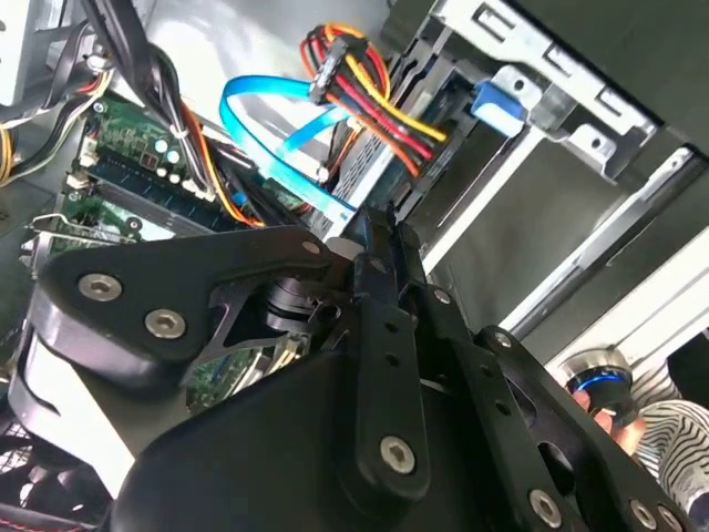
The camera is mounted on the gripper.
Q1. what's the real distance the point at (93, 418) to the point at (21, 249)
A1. 30.4 cm

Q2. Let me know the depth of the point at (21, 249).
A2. 30.0 cm

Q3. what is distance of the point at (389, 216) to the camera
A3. 16.1 cm

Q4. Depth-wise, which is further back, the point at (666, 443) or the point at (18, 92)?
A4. The point at (666, 443)

